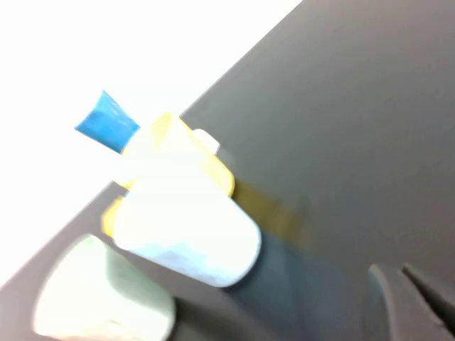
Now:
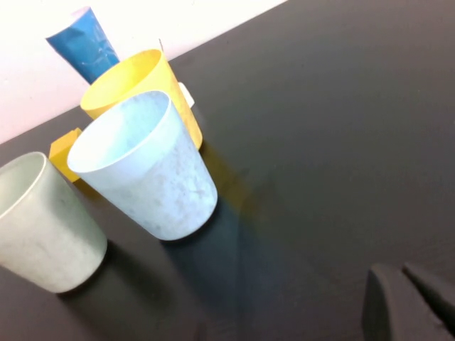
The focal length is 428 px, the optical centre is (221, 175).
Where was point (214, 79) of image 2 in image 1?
[231, 115]
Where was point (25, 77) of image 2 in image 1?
[67, 160]
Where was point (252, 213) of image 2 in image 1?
[296, 241]
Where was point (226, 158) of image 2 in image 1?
[259, 191]
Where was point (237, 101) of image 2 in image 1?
[256, 132]
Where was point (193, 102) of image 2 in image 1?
[217, 145]
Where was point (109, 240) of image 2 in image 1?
[174, 297]
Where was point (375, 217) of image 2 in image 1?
[412, 218]
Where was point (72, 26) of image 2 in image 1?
[93, 110]
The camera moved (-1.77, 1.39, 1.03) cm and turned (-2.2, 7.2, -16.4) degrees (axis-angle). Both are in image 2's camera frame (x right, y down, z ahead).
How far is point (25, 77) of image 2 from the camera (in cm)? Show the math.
In image 1: (67, 160)
Lens distortion: small
Corrected for the turn = (67, 160) rotated by (2.2, -7.2, 16.4) degrees = (17, 89)
Shift in y = 89 - 77 = 12 px
Pixels from centre = 89 - 175 = -86 px
Depth = (focal length * move down - pixels from centre * move ahead) / shift = (428 * 1.39 - (-86) * 1.03) / 12 = (594.92 - (-88.58)) / 12 = 683.5 / 12 = 57.0 cm
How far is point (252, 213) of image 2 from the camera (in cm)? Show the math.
In image 1: (296, 241)
Lens distortion: small
Corrected for the turn = (296, 241) rotated by (2.2, -7.2, 16.4) degrees = (223, 234)
Shift in x = 223 - 252 = -29 px
Pixels from centre = 223 - 221 = 2 px
Depth = (focal length * move right - pixels from centre * move ahead) / shift = (428 * (-1.77) - 2 * 1.03) / (-29) = (-757.56 - 2.06) / (-29) = -759.62 / (-29) = 26.2 cm
